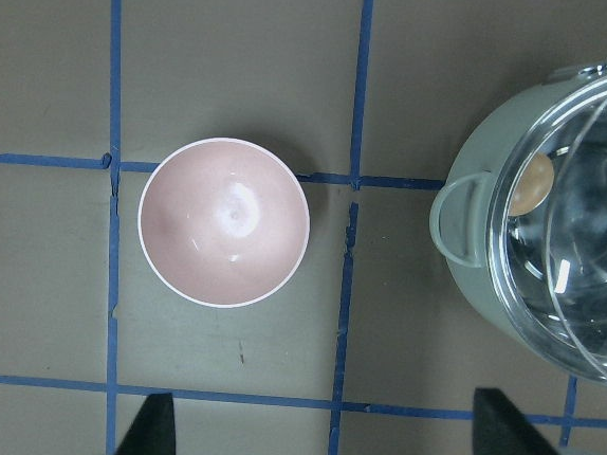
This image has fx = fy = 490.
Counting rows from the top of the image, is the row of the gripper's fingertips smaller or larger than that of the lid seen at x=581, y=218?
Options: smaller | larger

larger

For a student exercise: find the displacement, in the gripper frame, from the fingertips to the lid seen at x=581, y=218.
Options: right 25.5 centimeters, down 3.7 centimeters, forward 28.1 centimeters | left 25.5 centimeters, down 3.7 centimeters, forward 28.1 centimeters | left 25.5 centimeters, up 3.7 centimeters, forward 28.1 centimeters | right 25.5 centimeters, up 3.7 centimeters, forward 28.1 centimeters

right 25.5 centimeters, up 3.7 centimeters, forward 28.1 centimeters

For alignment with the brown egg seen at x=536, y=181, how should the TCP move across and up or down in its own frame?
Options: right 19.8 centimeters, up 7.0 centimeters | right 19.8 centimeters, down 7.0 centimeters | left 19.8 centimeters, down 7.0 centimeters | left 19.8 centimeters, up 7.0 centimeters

right 19.8 centimeters, up 7.0 centimeters

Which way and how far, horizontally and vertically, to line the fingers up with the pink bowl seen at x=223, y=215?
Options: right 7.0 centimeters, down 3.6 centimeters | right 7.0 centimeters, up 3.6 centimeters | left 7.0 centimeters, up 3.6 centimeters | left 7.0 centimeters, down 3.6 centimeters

left 7.0 centimeters, up 3.6 centimeters

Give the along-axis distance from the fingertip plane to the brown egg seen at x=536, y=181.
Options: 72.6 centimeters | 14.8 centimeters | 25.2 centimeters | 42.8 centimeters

25.2 centimeters

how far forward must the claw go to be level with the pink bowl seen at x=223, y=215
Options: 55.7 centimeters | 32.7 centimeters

32.7 centimeters

